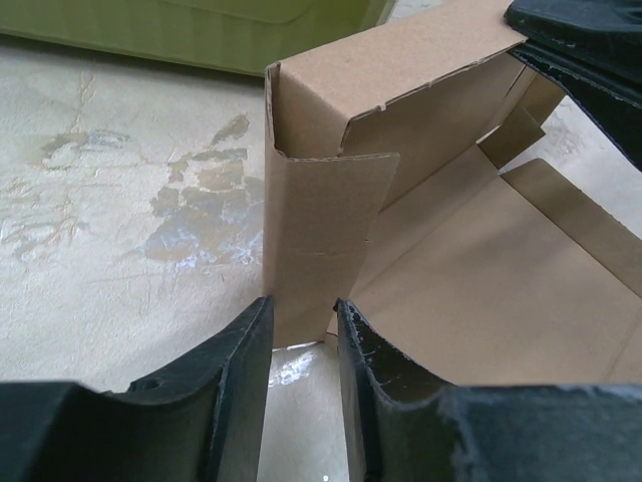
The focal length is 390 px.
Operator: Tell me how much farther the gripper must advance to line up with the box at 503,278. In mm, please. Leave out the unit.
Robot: 66
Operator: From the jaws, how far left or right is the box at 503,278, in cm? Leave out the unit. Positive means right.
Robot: 12.0
